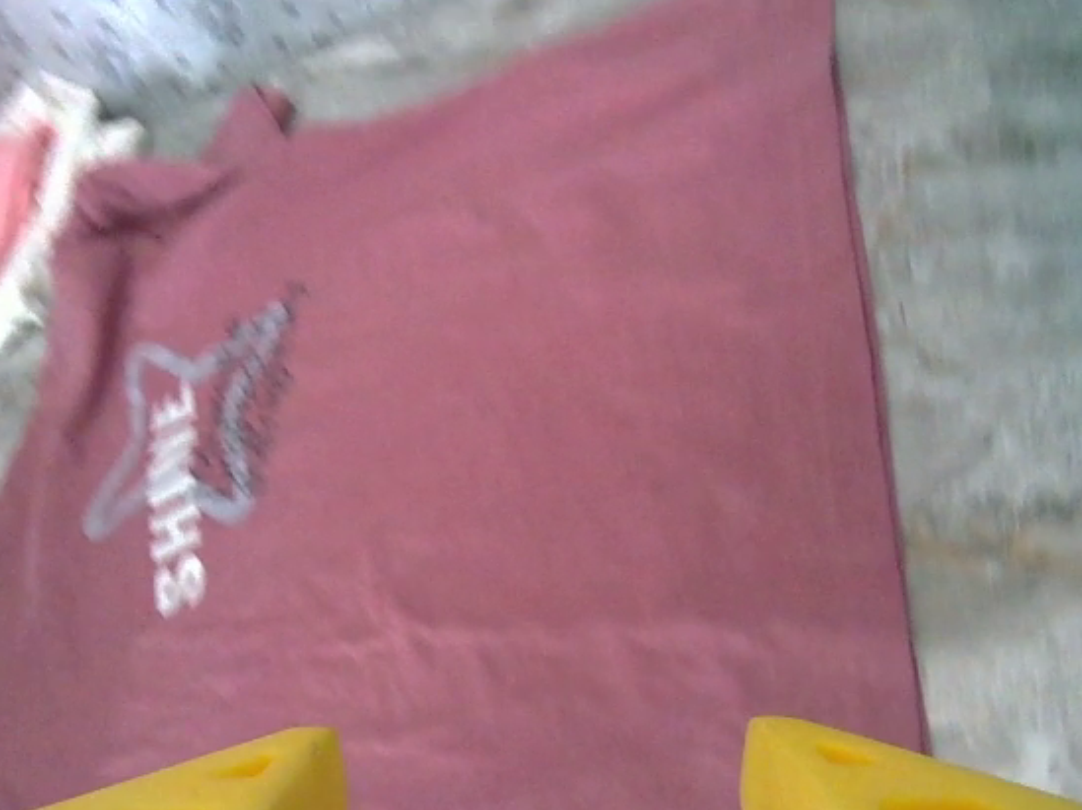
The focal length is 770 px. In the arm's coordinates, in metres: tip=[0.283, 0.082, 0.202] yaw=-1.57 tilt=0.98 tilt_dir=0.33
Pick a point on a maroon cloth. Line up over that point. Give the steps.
Maroon cloth: at (456, 442)
Going straight down, the gripper lands at: (801, 808)
Offset right in the picture ≈ -0.130 m
Offset up in the picture ≈ 0.163 m
Picture right, in the arm's axes = (cos(yaw), sin(yaw)) = (cos(-1.57), sin(-1.57)) = (0.001, -1.000)
Picture up, in the arm's axes = (-sin(yaw), cos(yaw)) = (1.000, 0.001)
Move = offset right · picture right + offset up · picture up = -0.130 · (0.001, -1.000) + 0.163 · (1.000, 0.001) = (0.163, 0.130) m
Goal = tip + move = (0.283, 0.082) + (0.163, 0.130) = (0.446, 0.212) m
Distance to move = √(0.163² + 0.130²) = 0.208 m
Lined up before the move (within 0.02 m)? 0.208 ≥ 0.02, so no
